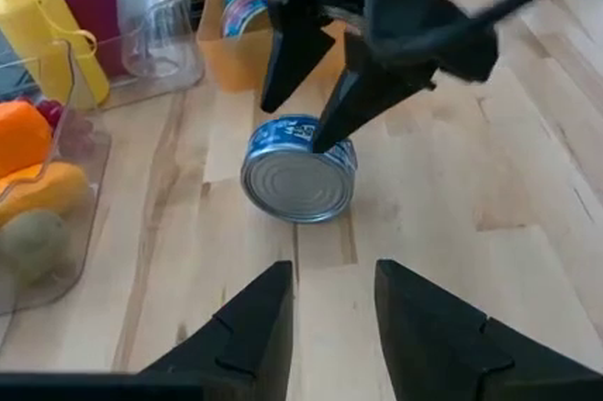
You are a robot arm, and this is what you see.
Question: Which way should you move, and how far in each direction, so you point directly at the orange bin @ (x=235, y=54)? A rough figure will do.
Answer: 0.07 metres to the left, 0.03 metres up

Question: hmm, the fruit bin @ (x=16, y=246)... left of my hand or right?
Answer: Left

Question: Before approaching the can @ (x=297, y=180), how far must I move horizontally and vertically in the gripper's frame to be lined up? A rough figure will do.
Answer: 0.01 metres to the left, 0.04 metres down

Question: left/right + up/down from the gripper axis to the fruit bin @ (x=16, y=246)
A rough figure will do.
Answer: 0.22 metres to the left, 0.09 metres down

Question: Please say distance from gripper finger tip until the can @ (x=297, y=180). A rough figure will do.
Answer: Approx. 0.22 metres

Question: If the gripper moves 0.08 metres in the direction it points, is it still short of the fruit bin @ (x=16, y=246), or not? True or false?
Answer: True

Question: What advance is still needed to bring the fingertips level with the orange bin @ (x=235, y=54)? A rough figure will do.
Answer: Approx. 0.41 metres

